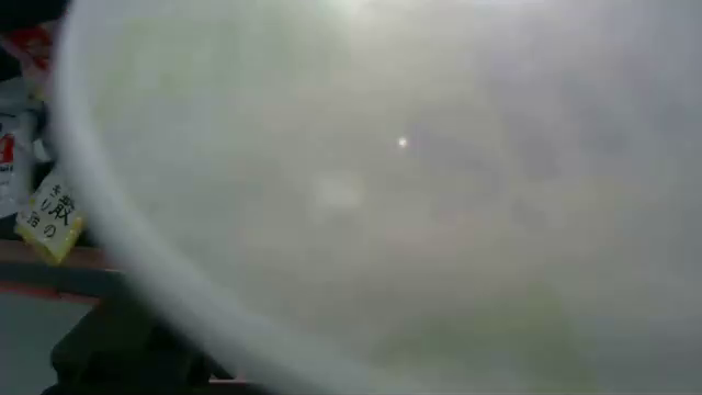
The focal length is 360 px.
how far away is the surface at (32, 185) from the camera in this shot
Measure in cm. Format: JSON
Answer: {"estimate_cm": 51.1}
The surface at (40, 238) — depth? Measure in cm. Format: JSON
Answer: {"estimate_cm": 44.2}
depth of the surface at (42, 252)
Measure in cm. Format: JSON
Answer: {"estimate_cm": 43.8}
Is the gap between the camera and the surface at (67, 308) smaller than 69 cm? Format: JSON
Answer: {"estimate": false}
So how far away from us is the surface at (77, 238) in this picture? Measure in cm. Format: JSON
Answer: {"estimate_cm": 43.9}
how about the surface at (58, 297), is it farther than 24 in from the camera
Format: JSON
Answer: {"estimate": true}
